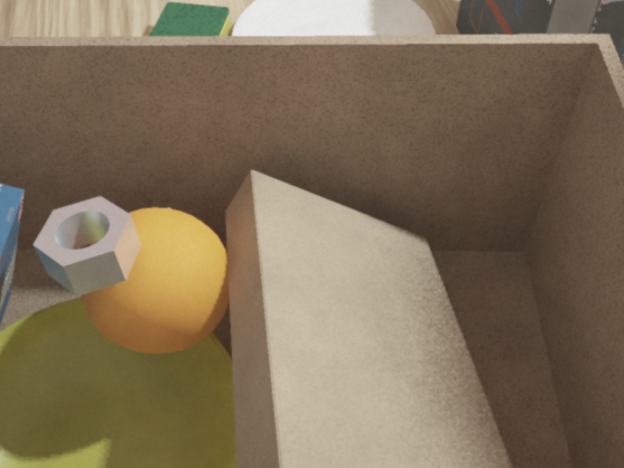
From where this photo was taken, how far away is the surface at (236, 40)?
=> approximately 361 mm
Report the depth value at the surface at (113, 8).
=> approximately 674 mm
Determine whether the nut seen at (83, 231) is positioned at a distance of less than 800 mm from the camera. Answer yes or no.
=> yes
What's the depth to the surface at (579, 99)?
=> approximately 382 mm
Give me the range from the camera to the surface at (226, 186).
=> approximately 440 mm
